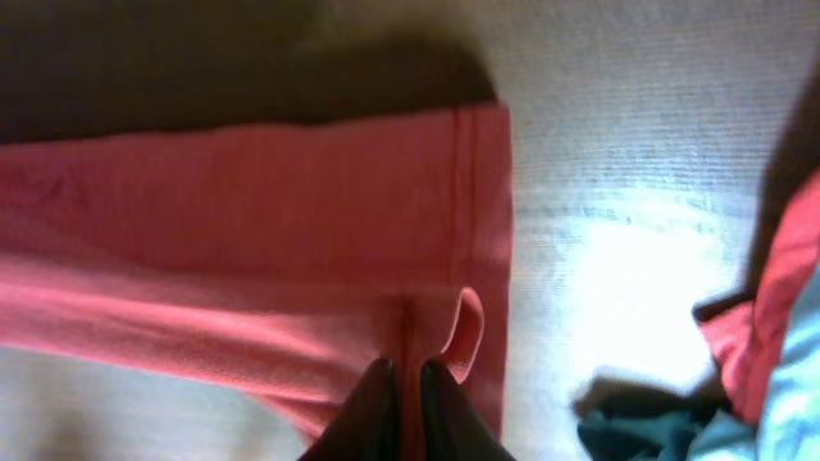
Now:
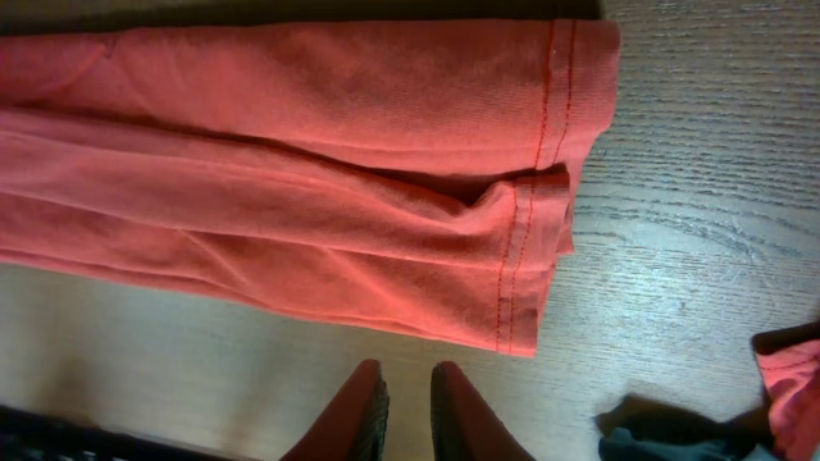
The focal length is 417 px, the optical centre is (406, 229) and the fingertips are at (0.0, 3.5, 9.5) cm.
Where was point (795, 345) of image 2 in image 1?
[727, 311]
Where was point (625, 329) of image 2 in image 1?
[581, 317]
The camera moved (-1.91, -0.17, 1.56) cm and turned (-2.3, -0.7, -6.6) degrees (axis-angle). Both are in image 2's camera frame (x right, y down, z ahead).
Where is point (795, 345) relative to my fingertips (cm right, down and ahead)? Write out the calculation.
Match in image 1: (727, 311)
Lens distortion: small
With the camera's turn undone = (727, 311) rotated by (2.3, 0.7, 6.6) degrees = (722, 331)
Disparity in x = 722 - 795 = -73 px
Pixels from centre = 722 - 406 = 316 px
Depth = (focal length * move right - pixels from centre * move ahead) / disparity = (417 * (-1.91) - 316 * 1.56) / (-73) = (-796.47 - 492.96) / (-73) = -1289.43 / (-73) = 17.7 cm
Right of the camera ~ 16.7 cm
Down from the camera ~ 5.0 cm
Offset = (right, down, depth) - fingertips = (16.7, 5.0, 17.7) - (0.0, 3.5, 9.5) = (16.7, 1.5, 8.2) cm
Between the fingers? no
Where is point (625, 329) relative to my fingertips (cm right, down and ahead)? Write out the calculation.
Match in image 1: (581, 317)
Lens distortion: small
With the camera's turn undone = (581, 317) rotated by (2.3, 0.7, 6.6) degrees = (575, 320)
Disparity in x = 575 - 625 = -50 px
Pixels from centre = 575 - 406 = 169 px
Depth = (focal length * move right - pixels from centre * move ahead) / disparity = (417 * (-1.91) - 169 * 1.56) / (-50) = (-796.47 - 263.64) / (-50) = -1060.11 / (-50) = 21.2 cm
Right of the camera ~ 11.3 cm
Down from the camera ~ 5.1 cm
Offset = (right, down, depth) - fingertips = (11.3, 5.1, 21.2) - (0.0, 3.5, 9.5) = (11.3, 1.6, 11.7) cm
Between the fingers? no
